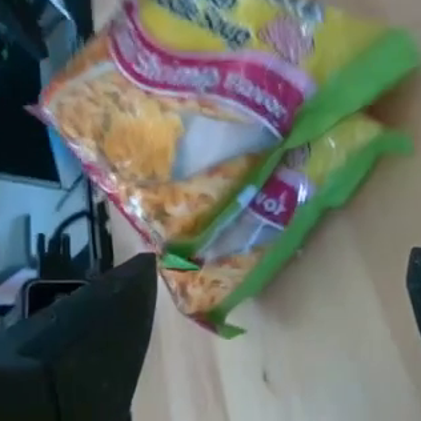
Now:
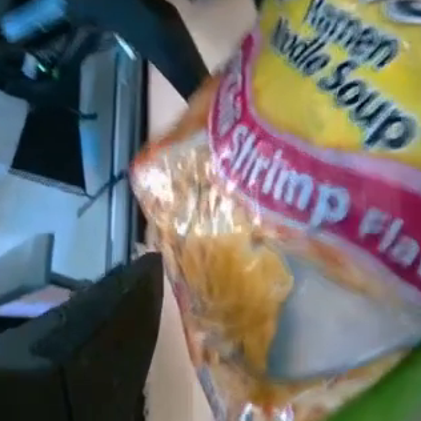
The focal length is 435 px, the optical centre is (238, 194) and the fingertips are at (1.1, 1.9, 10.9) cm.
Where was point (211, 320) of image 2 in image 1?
[129, 170]
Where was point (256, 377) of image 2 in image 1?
[164, 184]
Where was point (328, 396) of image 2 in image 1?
[209, 185]
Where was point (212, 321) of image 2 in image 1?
[130, 170]
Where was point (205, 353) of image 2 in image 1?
[127, 191]
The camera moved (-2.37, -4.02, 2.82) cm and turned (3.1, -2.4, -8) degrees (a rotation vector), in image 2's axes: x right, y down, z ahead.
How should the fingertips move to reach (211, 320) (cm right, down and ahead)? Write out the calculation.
Match in image 1: (129, 170)
Lens distortion: small
Without the rotation = (129, 170) rotated by (-3.1, 2.4, 8) degrees = (151, 180)
Disparity in y = 180 - 320 = -140 px
Pixels from centre = 180 - 194 = -14 px
Depth = (focal length * move down - pixels from centre * move ahead) / disparity = (435 * (-4.02) - (-14) * 2.82) / (-140) = (-1748.7 - (-39.48)) / (-140) = -1709.22 / (-140) = 12.2 cm
Right of the camera = (x - centre x) * depth / focal length = (211 - 238) * 12.2 / 435 = -0.8 cm
Down from the camera = (y - centre y) * depth / focal length = (320 - 194) * 12.2 / 435 = 3.5 cm
From the fingertips = (right, down, depth) - fingertips = (-0.8, 3.5, 12.2) - (1.1, 1.9, 10.9) = (-1.9, 1.6, 1.3) cm
If I closed now, would that point be between the fingertips? no
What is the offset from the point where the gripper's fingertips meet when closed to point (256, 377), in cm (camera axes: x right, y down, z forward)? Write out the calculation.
Match in image 1: (164, 184)
Lens distortion: small
Without the rotation = (164, 184) rotated by (-3.1, 2.4, 8) degrees = (183, 199)
Disparity in y = 199 - 377 = -178 px
Pixels from centre = 199 - 194 = 5 px
Depth = (focal length * move down - pixels from centre * move ahead) / disparity = (435 * (-4.02) - 5 * 2.82) / (-178) = (-1748.7 - 14.1) / (-178) = -1762.8 / (-178) = 9.9 cm
Right of the camera = (x - centre x) * depth / focal length = (256 - 238) * 9.9 / 435 = 0.4 cm
Down from the camera = (y - centre y) * depth / focal length = (377 - 194) * 9.9 / 435 = 4.2 cm
From the fingertips = (right, down, depth) - fingertips = (0.4, 4.2, 9.9) - (1.1, 1.9, 10.9) = (-0.7, 2.3, -1.0) cm
If I closed now, would that point be between the fingertips? no
